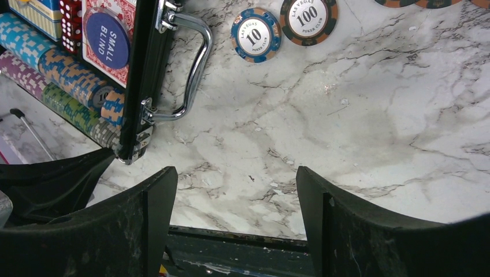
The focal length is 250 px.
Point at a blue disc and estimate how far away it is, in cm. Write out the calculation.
Location: (256, 28)
Endpoints: (231, 35), (281, 35)
Apparent span = 281 - 231 = 50 px
Real span ≈ 4.0 cm
Depth = focal length · real span / apparent span = 250 · 4.0 / 50 = 20.0 cm
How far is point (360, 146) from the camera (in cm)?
20.9
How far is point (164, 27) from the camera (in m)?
0.196
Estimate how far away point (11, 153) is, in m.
0.540
